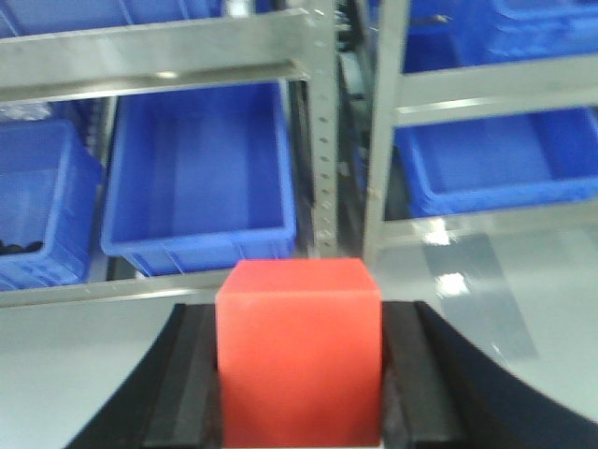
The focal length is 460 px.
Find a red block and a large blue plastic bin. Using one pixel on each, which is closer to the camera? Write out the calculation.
Red block: pixel (300, 322), depth: about 9.2 cm
Large blue plastic bin: pixel (514, 161), depth: about 111.9 cm
Comparison: 9.2 < 111.9
Closer to the camera: red block
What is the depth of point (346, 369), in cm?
9.4
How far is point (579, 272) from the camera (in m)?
1.01
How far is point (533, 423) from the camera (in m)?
0.07
